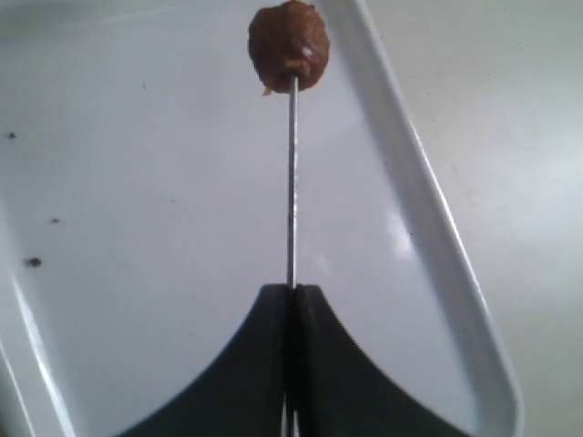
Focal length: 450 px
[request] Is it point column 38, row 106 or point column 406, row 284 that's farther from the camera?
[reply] point column 406, row 284
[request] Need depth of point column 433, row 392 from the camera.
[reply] 21.3 cm
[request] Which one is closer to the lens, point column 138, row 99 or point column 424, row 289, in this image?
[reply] point column 138, row 99
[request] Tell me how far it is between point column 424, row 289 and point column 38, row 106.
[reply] 18.4 cm
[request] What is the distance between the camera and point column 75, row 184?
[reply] 16.4 cm
